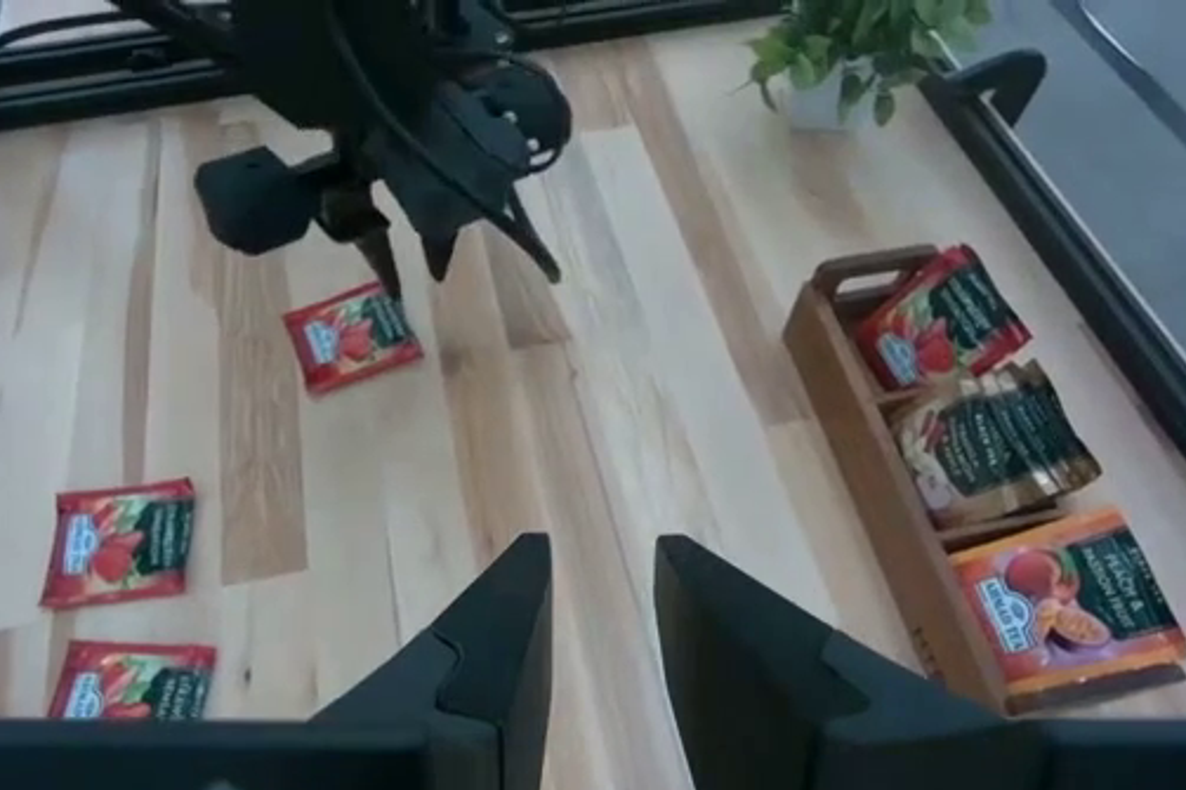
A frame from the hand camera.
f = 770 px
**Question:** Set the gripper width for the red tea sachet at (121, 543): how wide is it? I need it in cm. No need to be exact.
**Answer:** approx. 7 centimeters

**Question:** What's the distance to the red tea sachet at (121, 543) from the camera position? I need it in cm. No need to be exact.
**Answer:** approx. 41 centimeters

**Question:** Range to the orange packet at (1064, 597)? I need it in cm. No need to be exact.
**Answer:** approx. 33 centimeters

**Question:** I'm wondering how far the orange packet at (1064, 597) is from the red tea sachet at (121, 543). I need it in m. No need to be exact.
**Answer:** approx. 0.46 meters

